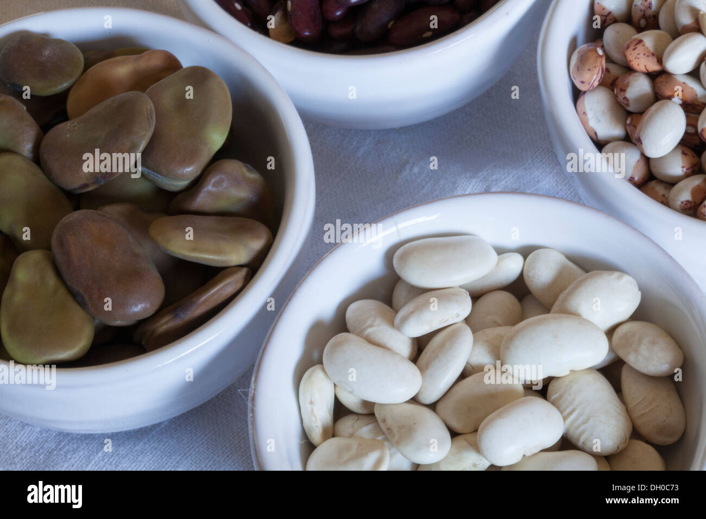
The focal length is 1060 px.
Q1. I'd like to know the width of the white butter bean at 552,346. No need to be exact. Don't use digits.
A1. one centimetre

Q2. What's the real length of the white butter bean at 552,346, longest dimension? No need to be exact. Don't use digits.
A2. two centimetres

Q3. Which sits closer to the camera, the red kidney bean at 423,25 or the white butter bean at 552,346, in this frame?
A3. the white butter bean

